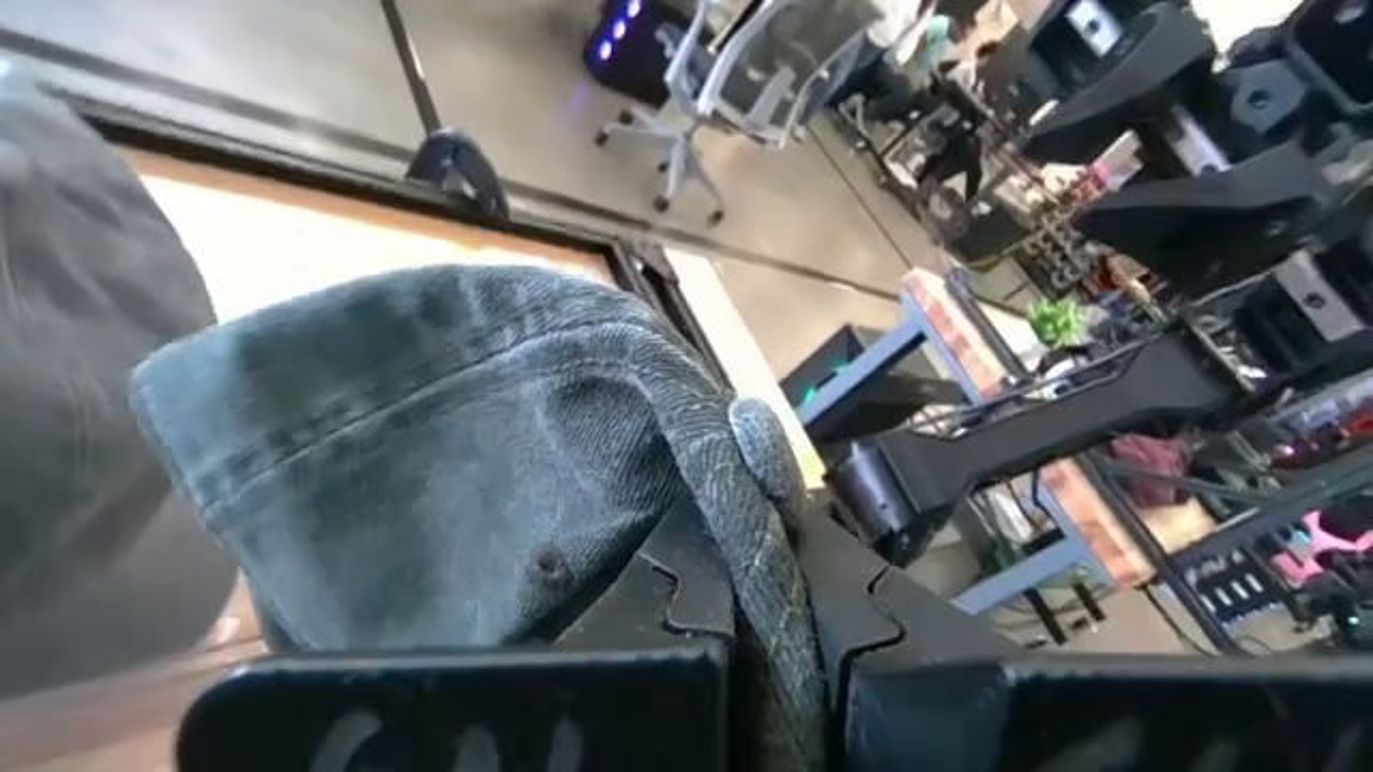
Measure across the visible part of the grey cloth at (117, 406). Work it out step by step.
True span ≈ 18.2 cm
Endpoints: (117, 159), (117, 667)
Span in the image = 667 − 159 = 508 px
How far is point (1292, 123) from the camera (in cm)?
26.3
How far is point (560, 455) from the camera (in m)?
0.106
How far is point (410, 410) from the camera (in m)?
0.111
